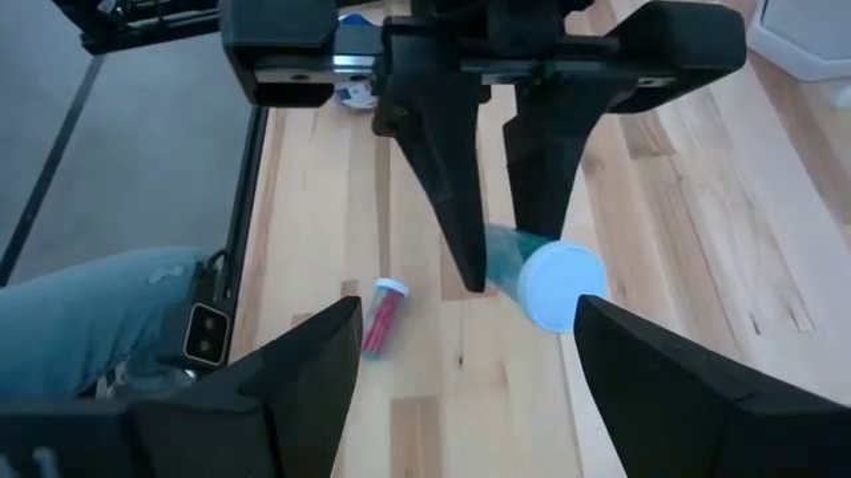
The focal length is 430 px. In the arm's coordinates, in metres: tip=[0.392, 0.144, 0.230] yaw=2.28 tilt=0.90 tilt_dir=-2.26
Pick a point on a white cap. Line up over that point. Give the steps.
White cap: at (563, 272)
Spot straight below the gripper: (515, 428)
Gap right in the picture: about 0.026 m
Gap up in the picture: about 0.016 m
Picture right, in the arm's axes = (cos(yaw), sin(yaw)) = (cos(2.28), sin(2.28)) = (-0.651, 0.759)
Picture up, in the arm's axes = (-sin(yaw), cos(yaw)) = (-0.759, -0.651)
Move = gap right * picture right + gap up * picture up = 0.026 * (-0.651, 0.759) + 0.016 * (-0.759, -0.651) = (-0.029, 0.009) m
Goal = tip + move = (0.392, 0.144) + (-0.029, 0.009) = (0.363, 0.153) m
Distance to move = sqrt((-0.029)^2 + 0.009^2) = 0.030 m
Lined up to begin with (within 0.02 m)? 0.030 >= 0.02, so no
